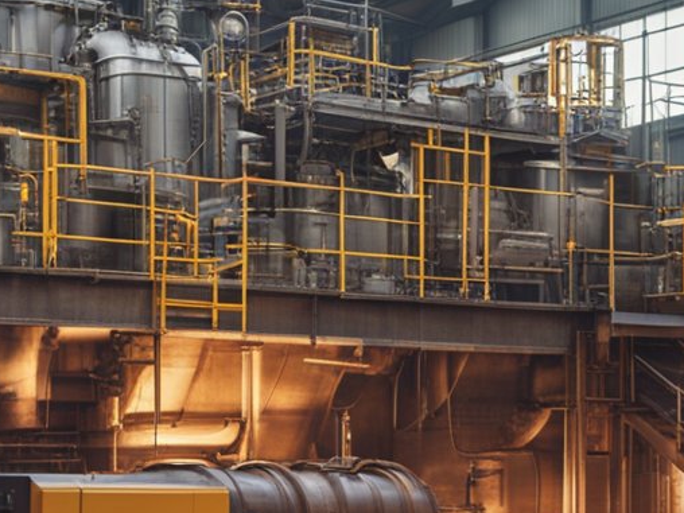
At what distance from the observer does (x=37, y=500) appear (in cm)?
1118

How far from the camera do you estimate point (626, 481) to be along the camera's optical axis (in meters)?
22.3

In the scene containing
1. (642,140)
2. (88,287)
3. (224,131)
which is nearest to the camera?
(88,287)

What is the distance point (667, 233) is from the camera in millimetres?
24917

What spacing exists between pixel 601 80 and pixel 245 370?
7.56m

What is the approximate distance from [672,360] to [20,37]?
9256 mm

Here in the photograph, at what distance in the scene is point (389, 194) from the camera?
20.8 metres

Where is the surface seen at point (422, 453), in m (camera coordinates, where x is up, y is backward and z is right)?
(-2.45, -22.07, 1.00)

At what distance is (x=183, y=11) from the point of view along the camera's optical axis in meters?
24.1

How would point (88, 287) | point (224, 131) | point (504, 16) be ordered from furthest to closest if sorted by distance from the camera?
point (504, 16) → point (224, 131) → point (88, 287)

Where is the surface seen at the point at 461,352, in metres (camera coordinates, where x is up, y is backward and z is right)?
(-1.16, -21.54, 1.44)

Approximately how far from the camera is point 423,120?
22.8m

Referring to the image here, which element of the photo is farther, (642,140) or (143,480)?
(642,140)

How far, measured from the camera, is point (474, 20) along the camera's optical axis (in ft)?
137

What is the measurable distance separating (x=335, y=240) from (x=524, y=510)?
4.11m

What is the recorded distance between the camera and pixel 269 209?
2192 centimetres

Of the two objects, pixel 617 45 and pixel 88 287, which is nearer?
pixel 88 287

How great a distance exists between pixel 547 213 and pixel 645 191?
5.79ft

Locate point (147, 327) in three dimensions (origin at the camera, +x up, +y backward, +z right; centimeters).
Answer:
(-76, -1885, -208)

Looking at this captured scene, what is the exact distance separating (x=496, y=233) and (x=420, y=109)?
1.87 m

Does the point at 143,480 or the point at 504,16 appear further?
the point at 504,16

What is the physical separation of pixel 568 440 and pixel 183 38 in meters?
7.46

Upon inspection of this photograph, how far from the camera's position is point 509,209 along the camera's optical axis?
932 inches
